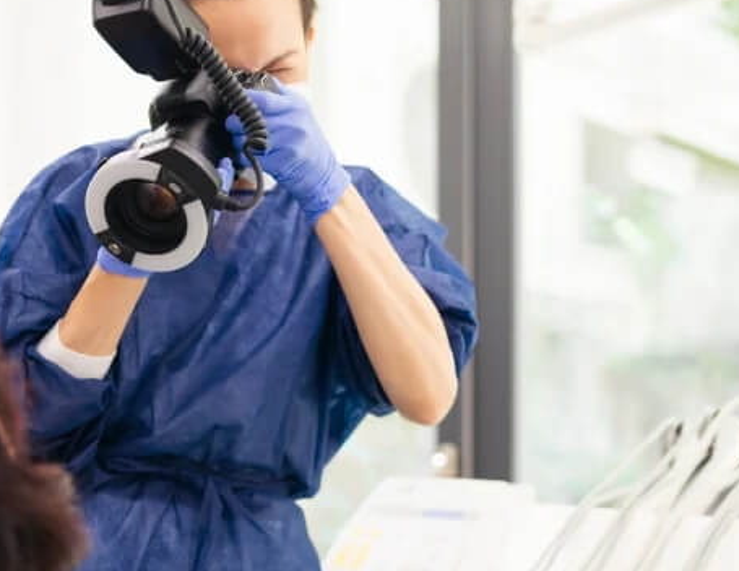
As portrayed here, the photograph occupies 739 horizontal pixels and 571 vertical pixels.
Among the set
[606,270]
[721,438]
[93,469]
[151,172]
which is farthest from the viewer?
[606,270]

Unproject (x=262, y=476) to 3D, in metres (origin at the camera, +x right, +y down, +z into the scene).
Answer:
(-0.11, 0.20, 1.52)

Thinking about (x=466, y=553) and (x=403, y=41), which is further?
(x=403, y=41)

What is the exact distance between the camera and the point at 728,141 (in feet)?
10.3

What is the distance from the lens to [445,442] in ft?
10.7

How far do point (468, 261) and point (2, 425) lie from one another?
2.53 m

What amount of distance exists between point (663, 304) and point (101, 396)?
6.46 feet

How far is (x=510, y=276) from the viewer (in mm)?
3277

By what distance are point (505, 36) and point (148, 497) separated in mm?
2089

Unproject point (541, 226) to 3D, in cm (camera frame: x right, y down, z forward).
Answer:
(38, -13, 333)

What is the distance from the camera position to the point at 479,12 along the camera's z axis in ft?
11.1

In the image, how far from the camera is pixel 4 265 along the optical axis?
153cm

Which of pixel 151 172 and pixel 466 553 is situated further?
pixel 466 553

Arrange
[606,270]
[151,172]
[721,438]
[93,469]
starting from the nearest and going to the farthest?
[151,172]
[93,469]
[721,438]
[606,270]

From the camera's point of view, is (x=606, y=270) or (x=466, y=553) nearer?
(x=466, y=553)

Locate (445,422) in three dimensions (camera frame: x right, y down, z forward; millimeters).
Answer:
(170, 306, 3270)

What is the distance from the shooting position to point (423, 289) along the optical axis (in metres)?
1.53

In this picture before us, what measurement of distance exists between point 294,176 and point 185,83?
14 centimetres

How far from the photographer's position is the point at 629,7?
5.71 feet

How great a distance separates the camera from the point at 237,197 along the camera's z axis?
5.05 feet

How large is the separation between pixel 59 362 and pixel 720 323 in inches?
79.6

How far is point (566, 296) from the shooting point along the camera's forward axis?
3286 mm

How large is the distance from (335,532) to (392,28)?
1.21 metres
